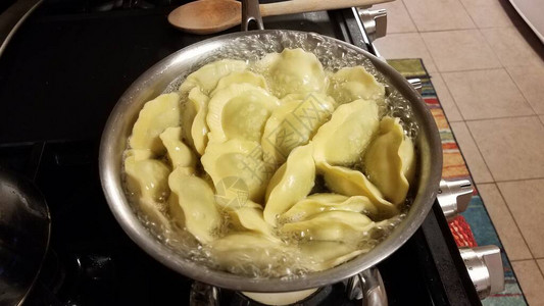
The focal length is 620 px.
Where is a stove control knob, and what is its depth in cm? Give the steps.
Pixel: (485, 269)
Opposite edges: (476, 247), (494, 293)
Size in the image = √((494 - 476)² + (293 - 247)²) = 49 px
True size ≈ 4.3 cm
Distance = focal length · true size / size in the image = 620 · 4.3 / 49 = 54.4 cm
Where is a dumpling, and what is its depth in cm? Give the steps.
Pixel: (328, 205)
Opposite edges: (282, 214), (375, 205)
Size in the image = √((375 - 282)² + (214 - 205)²) = 93 px
True size ≈ 7.1 cm
Distance = focal length · true size / size in the image = 620 · 7.1 / 93 = 47.3 cm
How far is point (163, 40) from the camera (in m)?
0.72
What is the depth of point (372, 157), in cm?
50.3
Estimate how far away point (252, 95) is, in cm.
52.2
